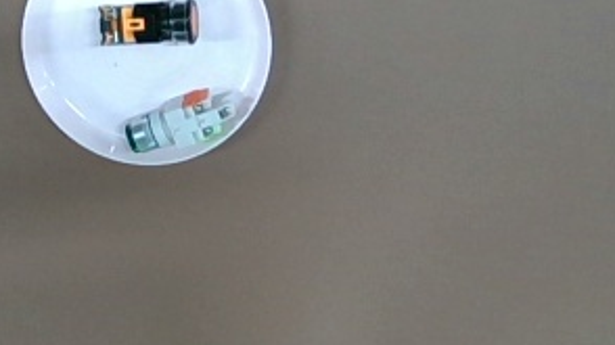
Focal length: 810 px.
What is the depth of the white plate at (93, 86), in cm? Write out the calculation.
True size ≈ 18.5 cm
Edge pixels: (21, 41), (270, 41)
Size in pixels = 270 - 21 = 249 px
Depth = focal length × true size / size in pixels = 810 × 18.5 / 249 = 60.2 cm
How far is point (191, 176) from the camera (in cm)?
64.2
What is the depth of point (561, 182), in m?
0.64
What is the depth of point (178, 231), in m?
0.65
